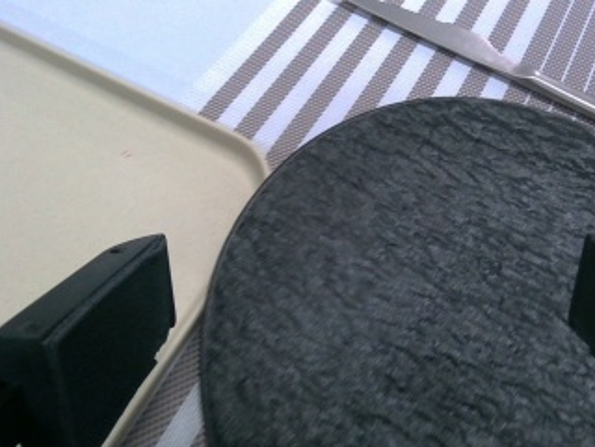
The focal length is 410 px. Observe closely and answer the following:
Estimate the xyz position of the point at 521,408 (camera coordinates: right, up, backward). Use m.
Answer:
(0.081, -0.067, -0.140)

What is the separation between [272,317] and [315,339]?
18 mm

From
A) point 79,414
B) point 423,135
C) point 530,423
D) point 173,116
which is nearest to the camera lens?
point 79,414

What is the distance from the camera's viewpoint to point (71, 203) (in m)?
0.198

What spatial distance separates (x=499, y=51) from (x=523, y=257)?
0.127 meters

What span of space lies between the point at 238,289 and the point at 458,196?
0.329 feet

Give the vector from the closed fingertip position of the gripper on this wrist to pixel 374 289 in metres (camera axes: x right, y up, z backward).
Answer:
(0.012, -0.020, -0.047)

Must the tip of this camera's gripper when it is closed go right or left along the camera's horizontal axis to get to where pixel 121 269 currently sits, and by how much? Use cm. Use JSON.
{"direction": "left", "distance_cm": 5.1}

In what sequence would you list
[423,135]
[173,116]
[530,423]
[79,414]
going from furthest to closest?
1. [173,116]
2. [423,135]
3. [530,423]
4. [79,414]

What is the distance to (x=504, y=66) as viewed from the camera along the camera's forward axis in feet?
0.694

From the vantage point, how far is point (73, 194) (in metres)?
0.200

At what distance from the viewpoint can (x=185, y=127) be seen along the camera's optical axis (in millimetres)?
205

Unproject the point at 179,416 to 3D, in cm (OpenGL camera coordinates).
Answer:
(-4.4, -7.3, -15.6)

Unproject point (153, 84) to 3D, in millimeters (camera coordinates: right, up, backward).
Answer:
(-77, 75, -225)

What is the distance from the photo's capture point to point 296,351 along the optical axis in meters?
0.147

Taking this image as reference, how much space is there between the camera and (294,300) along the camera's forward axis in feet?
0.507

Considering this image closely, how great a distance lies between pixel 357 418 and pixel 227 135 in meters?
0.133

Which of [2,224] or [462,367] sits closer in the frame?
[462,367]

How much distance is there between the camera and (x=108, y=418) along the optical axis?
71 mm

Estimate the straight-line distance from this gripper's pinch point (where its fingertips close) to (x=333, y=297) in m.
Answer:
0.050

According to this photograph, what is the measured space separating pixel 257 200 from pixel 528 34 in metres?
0.192

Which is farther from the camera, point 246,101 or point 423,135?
point 246,101

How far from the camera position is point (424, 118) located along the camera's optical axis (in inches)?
7.07

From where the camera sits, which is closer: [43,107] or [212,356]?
[212,356]

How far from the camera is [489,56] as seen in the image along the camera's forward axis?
21.6 cm

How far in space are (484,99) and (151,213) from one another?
0.529ft

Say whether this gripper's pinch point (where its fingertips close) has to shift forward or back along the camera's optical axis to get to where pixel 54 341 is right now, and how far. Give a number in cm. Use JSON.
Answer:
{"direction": "back", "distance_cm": 5.2}
